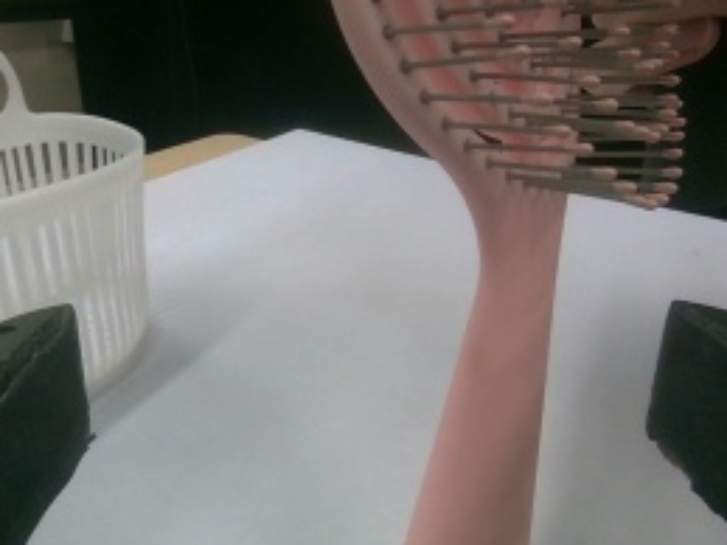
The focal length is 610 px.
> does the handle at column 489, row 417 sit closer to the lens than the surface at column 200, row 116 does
Yes.
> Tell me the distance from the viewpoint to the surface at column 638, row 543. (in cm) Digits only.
21.6
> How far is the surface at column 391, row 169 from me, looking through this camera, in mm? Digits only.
548
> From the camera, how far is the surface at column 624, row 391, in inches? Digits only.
11.6
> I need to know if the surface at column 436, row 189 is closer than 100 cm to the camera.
Yes.
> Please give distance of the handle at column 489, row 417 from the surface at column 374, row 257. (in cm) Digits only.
28.6
